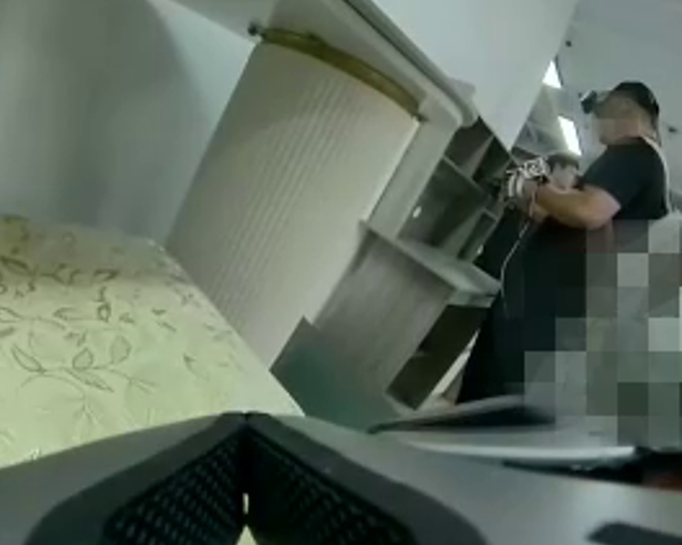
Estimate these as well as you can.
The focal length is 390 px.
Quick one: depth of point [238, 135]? The depth is 50.2 centimetres.
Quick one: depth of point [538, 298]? The depth is 127.1 centimetres.
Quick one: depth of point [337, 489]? The depth is 7.8 centimetres.
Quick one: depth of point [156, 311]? The depth is 28.9 centimetres.
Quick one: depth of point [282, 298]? The depth is 59.7 centimetres.
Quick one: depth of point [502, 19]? The depth is 135.4 centimetres.
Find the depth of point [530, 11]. About 148.0 centimetres from the camera.
